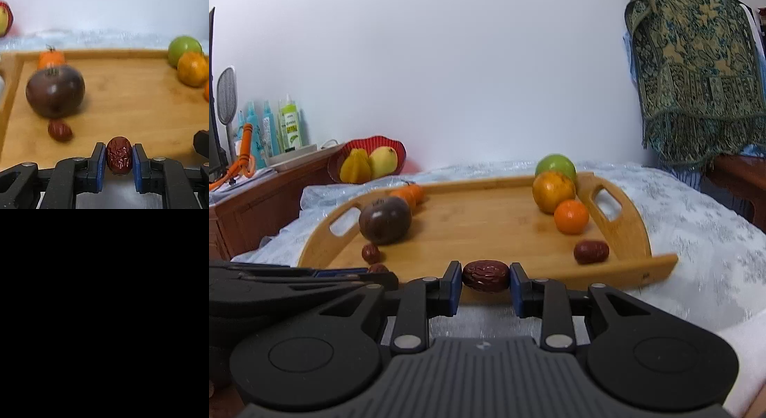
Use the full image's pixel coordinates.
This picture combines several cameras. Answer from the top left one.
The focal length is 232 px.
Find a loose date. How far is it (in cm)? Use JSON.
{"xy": [59, 129], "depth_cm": 20.4}
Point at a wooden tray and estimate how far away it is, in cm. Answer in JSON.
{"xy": [122, 95], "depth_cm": 29.5}
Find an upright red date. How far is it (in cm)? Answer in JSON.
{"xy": [118, 156], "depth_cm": 13.6}
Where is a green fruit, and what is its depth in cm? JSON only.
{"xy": [184, 48], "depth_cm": 35.6}
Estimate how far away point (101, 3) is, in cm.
67.7
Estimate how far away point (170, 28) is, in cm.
77.0
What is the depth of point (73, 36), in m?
0.552
